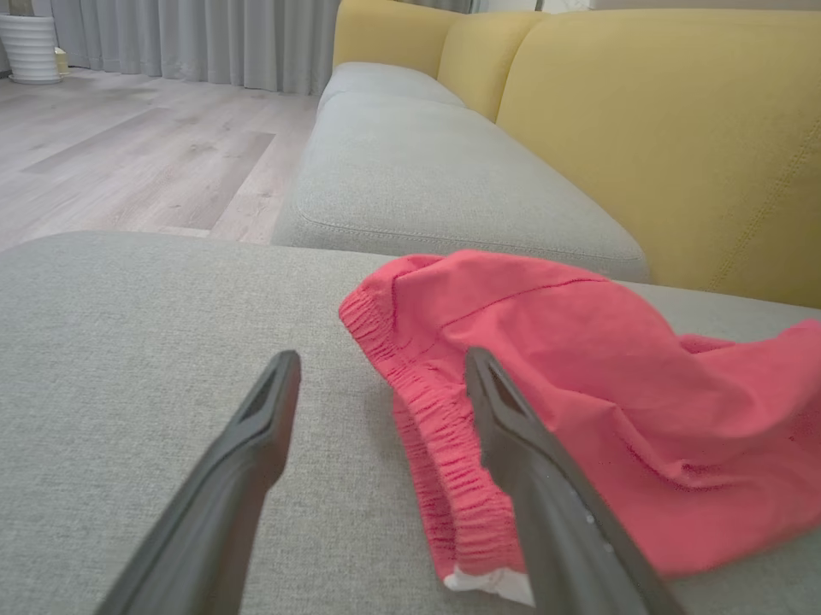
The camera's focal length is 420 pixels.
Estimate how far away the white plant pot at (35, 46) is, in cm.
241.7
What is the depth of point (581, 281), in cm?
18.9
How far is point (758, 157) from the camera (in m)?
0.523
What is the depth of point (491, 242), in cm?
57.7
